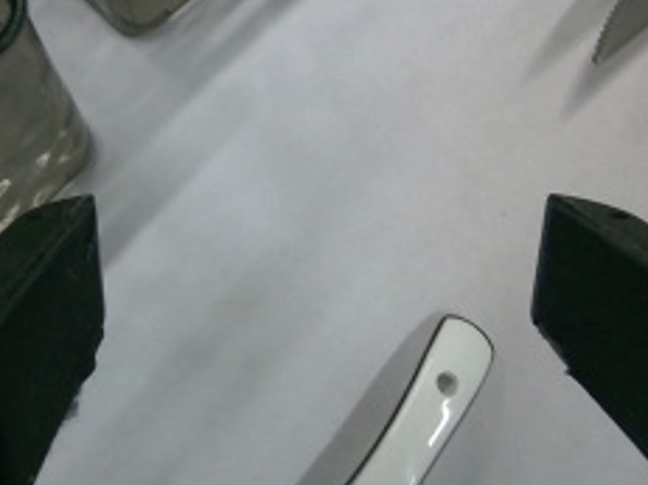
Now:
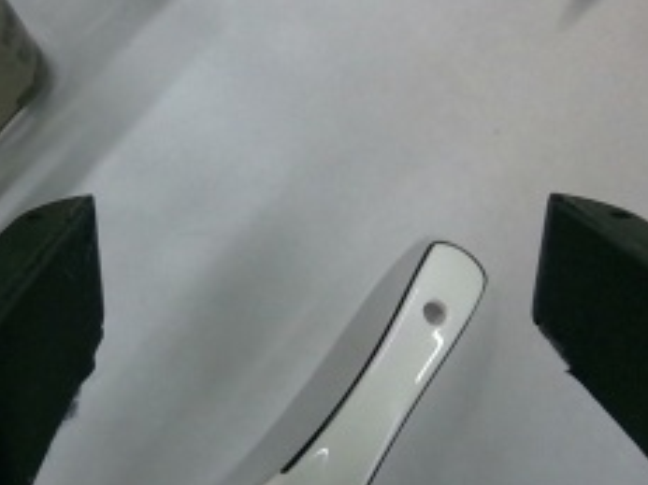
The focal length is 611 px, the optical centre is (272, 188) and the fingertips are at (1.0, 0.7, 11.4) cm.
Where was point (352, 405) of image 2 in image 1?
[371, 469]
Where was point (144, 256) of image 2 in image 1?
[179, 318]
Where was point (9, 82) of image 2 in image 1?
[63, 160]
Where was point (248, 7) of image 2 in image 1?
[277, 92]
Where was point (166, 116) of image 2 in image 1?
[201, 191]
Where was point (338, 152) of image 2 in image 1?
[357, 229]
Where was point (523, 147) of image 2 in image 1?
[527, 228]
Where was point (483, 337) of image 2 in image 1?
[492, 406]
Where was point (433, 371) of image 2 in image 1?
[446, 439]
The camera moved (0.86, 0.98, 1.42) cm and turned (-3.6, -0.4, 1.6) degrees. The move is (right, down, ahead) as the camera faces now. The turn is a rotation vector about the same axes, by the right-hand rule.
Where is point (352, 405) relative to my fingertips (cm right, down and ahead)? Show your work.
Same point in image 1: (371, 469)
Lens distortion: small
Without the rotation = (371, 469) rotated by (3.6, 0.4, -1.6) degrees = (380, 421)
Shift in x = 380 - 352 = 28 px
Pixels from centre = 380 - 272 = 108 px
Depth = (focal length * move right - pixels from centre * move ahead) / shift = (611 * 0.86 - 108 * 1.42) / 28 = (525.46 - 153.36) / 28 = 372.1 / 28 = 13.3 cm
Right of the camera = (x - centre x) * depth / focal length = (352 - 272) * 13.3 / 611 = 1.7 cm
Down from the camera = (y - centre y) * depth / focal length = (405 - 188) * 13.3 / 611 = 4.7 cm
From the fingertips = (right, down, depth) - fingertips = (1.7, 4.7, 13.3) - (1.0, 0.7, 11.4) = (0.7, 4.0, 1.9) cm
Would the fingertips close on that exact spot? no
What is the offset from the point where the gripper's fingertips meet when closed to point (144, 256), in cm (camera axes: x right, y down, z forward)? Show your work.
Same point in image 1: (179, 318)
Lens distortion: small
Without the rotation = (179, 318) rotated by (3.6, 0.4, -1.6) degrees = (187, 281)
Shift in x = 187 - 144 = 43 px
Pixels from centre = 187 - 272 = -85 px
Depth = (focal length * move right - pixels from centre * move ahead) / shift = (611 * 0.86 - (-85) * 1.42) / 43 = (525.46 - (-120.7)) / 43 = 646.16 / 43 = 15.0 cm
Right of the camera = (x - centre x) * depth / focal length = (144 - 272) * 15.0 / 611 = -3.1 cm
Down from the camera = (y - centre y) * depth / focal length = (256 - 188) * 15.0 / 611 = 1.7 cm
From the fingertips = (right, down, depth) - fingertips = (-3.1, 1.7, 15.0) - (1.0, 0.7, 11.4) = (-4.1, 1.0, 3.6) cm
Would the fingertips close on that exact spot? no
